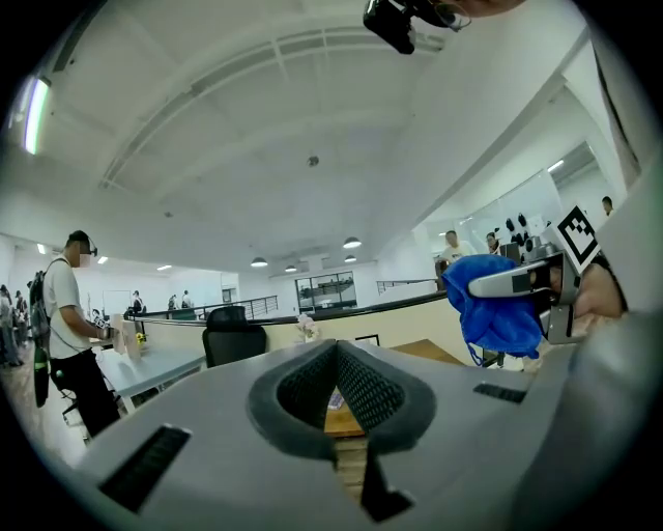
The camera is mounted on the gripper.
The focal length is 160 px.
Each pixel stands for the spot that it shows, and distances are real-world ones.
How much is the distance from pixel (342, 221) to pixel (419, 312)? approx. 4.25 m
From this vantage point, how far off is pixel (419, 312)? approx. 0.97 m
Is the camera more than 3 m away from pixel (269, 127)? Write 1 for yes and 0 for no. 0
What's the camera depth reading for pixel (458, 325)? approx. 0.92 m
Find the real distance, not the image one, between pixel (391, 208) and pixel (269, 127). approx. 3.37 m
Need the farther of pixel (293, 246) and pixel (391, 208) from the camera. pixel (293, 246)
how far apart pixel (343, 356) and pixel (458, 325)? approx. 1.28 m
